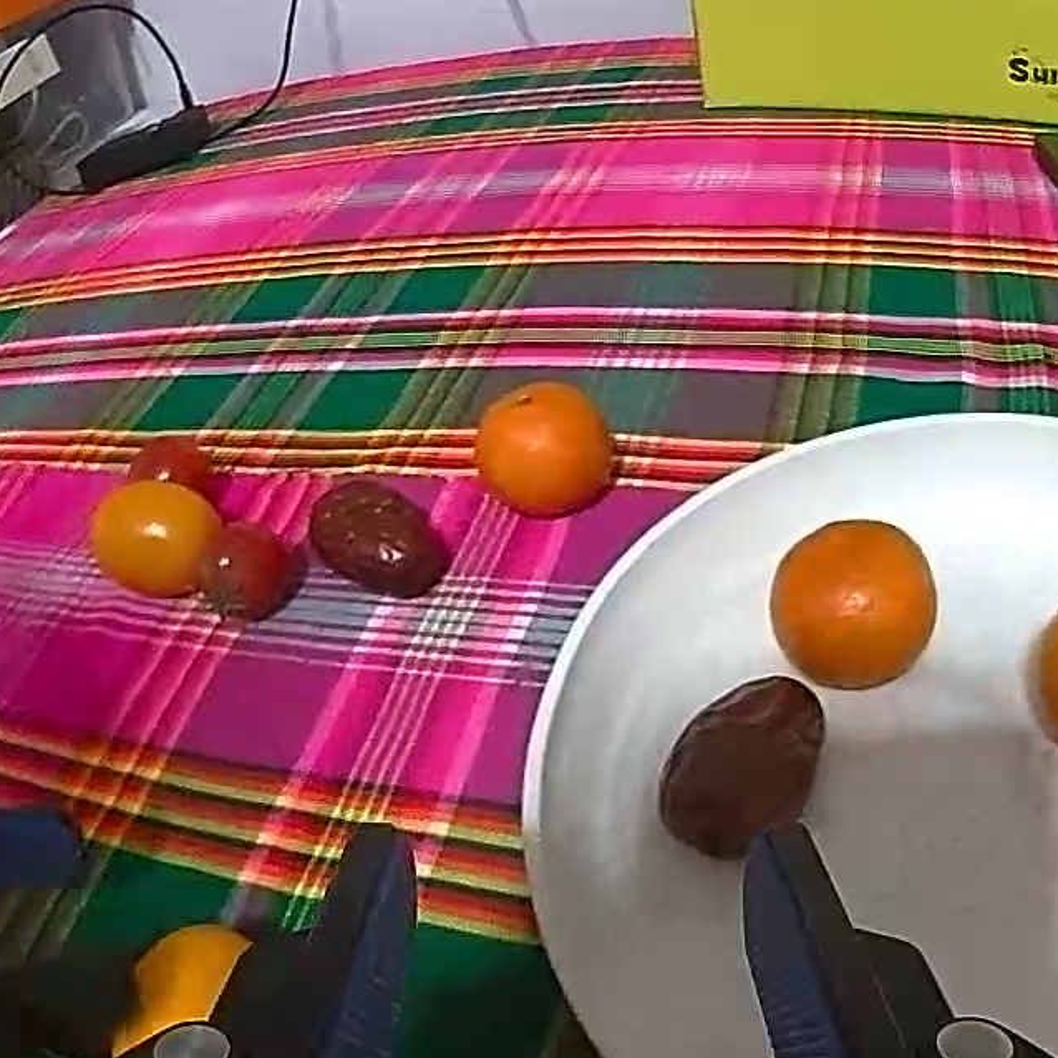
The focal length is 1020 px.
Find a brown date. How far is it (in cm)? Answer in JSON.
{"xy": [742, 763], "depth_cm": 18.0}
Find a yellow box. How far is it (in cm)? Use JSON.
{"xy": [942, 14], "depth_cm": 41.5}
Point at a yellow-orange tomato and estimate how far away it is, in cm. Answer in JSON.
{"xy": [155, 536], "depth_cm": 26.3}
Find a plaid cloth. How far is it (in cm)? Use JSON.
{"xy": [412, 262], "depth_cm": 41.2}
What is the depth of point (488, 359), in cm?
34.3
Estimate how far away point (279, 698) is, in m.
0.246
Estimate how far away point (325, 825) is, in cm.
21.7
